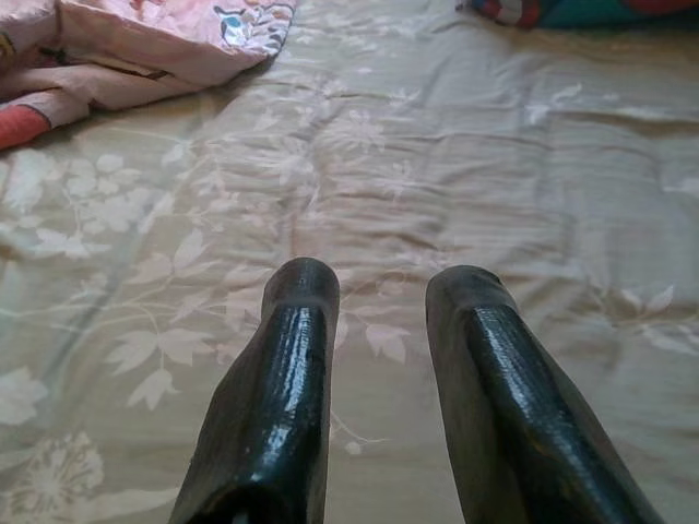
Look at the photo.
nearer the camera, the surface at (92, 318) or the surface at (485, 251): The surface at (92, 318).
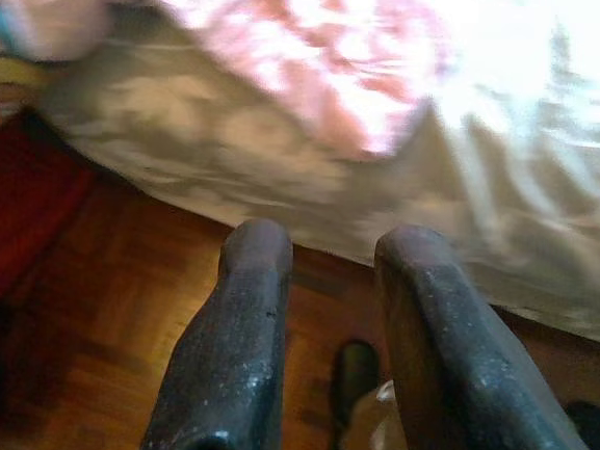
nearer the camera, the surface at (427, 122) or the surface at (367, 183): The surface at (427, 122).
